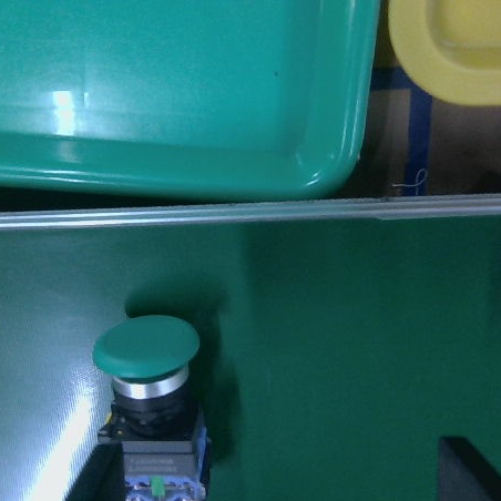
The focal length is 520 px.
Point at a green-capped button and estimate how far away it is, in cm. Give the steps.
Position in the image: (146, 346)
Edges: (94, 346), (198, 346)
Apparent size = 198 − 94 = 104 px
True size ≈ 3.7 cm
Distance from the camera = focal length × true size / apparent size = 520 × 3.7 / 104 = 18.5 cm
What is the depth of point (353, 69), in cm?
20.6
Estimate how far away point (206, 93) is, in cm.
23.5
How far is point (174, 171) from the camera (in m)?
0.229
